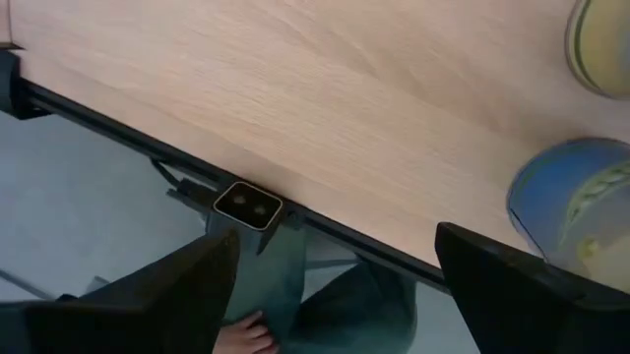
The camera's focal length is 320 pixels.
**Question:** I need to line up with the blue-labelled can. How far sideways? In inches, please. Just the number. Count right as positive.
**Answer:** 3.6

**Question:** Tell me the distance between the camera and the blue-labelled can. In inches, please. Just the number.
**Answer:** 4.9

